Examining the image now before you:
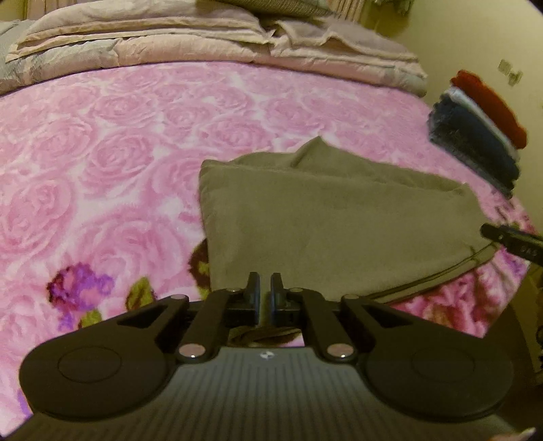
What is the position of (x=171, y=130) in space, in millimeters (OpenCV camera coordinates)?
(-132, -119, 320)

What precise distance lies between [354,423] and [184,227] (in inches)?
8.00

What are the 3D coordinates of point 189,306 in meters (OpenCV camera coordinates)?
(-0.030, 0.035, 0.089)

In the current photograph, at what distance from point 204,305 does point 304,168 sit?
0.214 meters

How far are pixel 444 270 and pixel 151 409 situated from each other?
275 mm

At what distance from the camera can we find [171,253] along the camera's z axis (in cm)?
19.3

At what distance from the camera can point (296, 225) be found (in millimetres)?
218

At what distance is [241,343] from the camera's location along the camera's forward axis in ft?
0.489

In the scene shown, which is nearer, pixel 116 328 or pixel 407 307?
pixel 116 328

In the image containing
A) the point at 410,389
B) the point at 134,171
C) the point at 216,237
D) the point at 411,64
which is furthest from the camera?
the point at 411,64

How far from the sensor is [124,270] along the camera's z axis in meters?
0.172

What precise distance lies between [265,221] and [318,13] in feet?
2.426

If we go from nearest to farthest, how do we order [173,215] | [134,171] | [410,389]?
[410,389], [173,215], [134,171]

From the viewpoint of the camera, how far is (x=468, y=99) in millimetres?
440

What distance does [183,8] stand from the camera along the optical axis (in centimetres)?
45.6

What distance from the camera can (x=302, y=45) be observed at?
59.4cm

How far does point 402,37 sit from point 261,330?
7.798 ft

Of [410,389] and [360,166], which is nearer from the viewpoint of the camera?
[410,389]

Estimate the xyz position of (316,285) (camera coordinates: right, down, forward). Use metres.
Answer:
(0.037, 0.052, 0.182)

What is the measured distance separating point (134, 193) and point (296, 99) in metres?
0.388

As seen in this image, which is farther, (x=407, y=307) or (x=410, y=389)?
(x=407, y=307)

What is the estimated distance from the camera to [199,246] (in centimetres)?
20.4

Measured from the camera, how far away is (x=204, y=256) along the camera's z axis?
19.9cm
